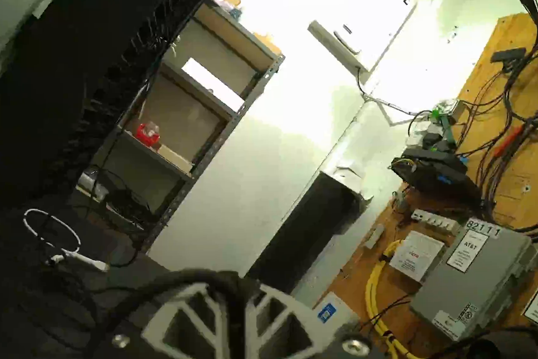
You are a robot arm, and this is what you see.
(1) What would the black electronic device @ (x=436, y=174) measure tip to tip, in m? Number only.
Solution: 0.329
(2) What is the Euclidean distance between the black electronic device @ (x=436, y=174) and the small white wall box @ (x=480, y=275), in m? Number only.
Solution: 0.406
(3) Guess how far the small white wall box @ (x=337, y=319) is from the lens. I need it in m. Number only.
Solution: 1.279
